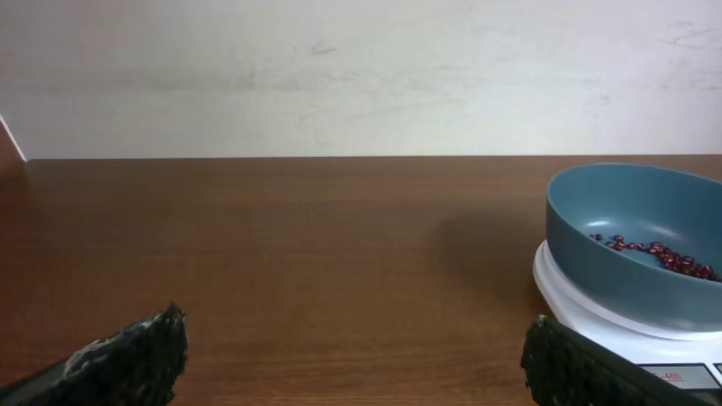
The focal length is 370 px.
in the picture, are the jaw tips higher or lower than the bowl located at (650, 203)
lower

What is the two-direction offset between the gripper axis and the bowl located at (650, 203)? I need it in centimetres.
27.8 to the right, 8.1 down

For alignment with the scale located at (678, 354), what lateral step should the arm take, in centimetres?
22.7 to the right

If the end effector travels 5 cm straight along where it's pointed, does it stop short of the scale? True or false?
true

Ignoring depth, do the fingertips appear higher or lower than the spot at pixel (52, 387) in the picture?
higher

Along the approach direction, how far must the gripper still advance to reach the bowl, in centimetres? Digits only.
24.3

